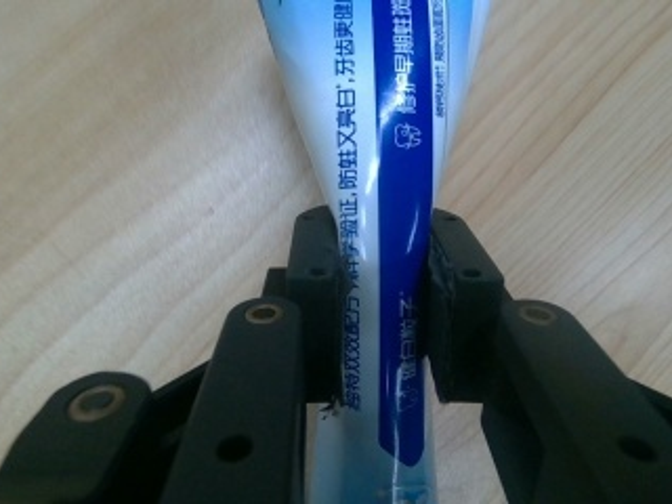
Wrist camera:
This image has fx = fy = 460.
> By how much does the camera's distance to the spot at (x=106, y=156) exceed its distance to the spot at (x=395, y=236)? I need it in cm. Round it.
5
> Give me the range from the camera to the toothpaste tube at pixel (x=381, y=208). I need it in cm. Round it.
9
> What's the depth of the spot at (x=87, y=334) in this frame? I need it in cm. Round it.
14
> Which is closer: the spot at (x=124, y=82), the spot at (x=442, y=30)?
spot at (x=442, y=30)
